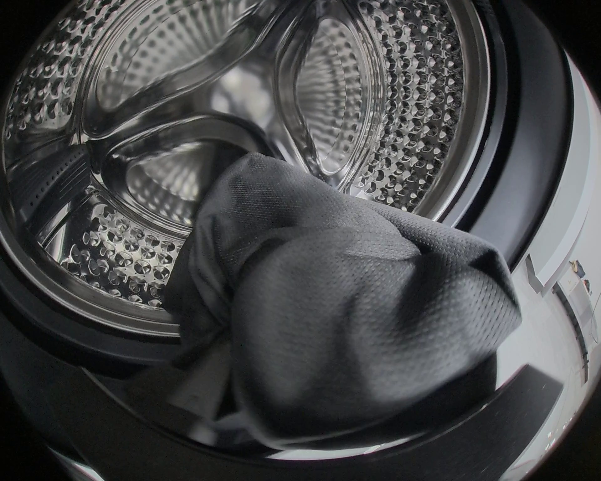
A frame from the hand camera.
### Do you think point <362, 149> or point <297, 97> is closer to the camera?
Point <297, 97>

### Tell me whether point <403, 137> is closer to the camera than point <326, 146>. Return a boolean.
True

### Tell me whether point <227, 157> is closer to the camera than point <218, 99>. Return a boolean.
False

### Camera-to-point <395, 104> range (centimetres)?
20.8 cm

